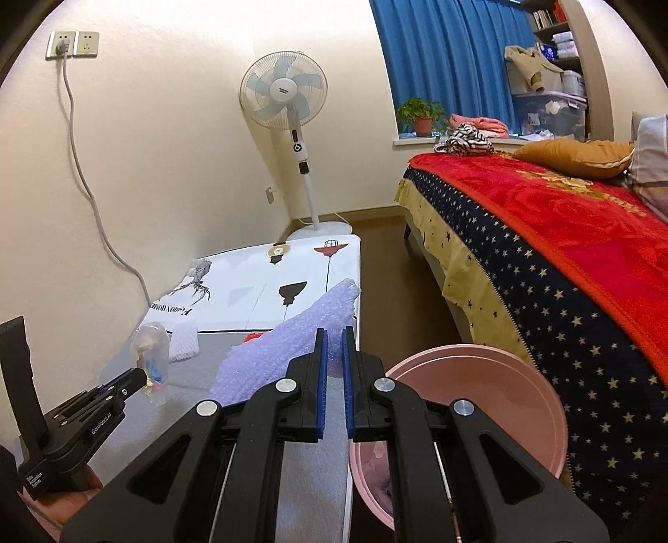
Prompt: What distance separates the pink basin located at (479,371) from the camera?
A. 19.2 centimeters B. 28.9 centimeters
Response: B. 28.9 centimeters

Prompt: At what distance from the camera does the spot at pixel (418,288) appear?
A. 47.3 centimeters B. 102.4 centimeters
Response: B. 102.4 centimeters

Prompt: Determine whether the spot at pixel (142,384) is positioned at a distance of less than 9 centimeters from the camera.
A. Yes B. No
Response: B. No

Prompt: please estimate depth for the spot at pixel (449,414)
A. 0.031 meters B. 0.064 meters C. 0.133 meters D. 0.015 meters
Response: B. 0.064 meters

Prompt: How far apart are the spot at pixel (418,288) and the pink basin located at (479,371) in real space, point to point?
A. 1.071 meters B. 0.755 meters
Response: B. 0.755 meters

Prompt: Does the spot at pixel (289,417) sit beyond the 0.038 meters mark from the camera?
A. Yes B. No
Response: A. Yes

